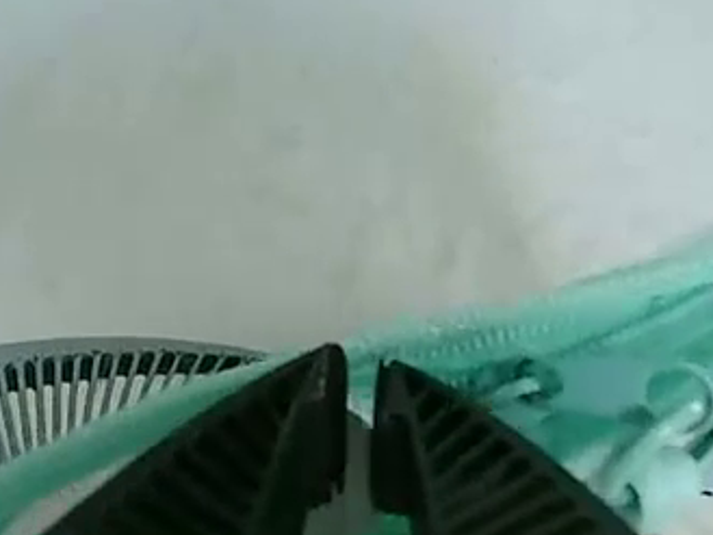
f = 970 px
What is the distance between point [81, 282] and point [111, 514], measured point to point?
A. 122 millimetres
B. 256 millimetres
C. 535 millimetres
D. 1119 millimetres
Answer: B. 256 millimetres
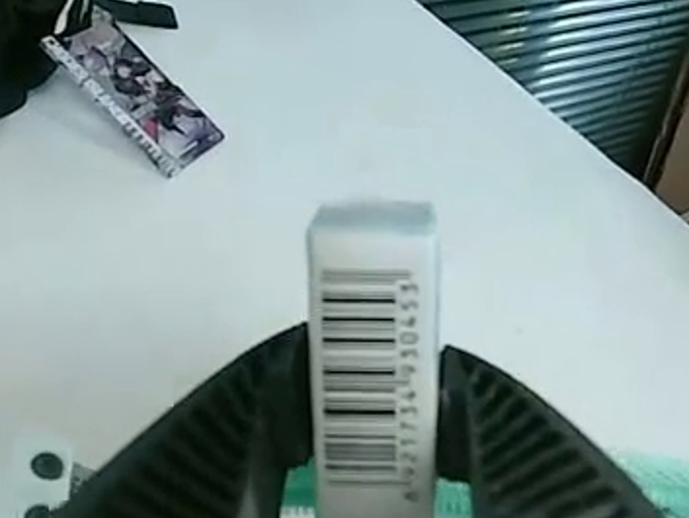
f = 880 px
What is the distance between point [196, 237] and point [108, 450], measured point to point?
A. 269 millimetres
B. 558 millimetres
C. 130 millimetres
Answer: C. 130 millimetres
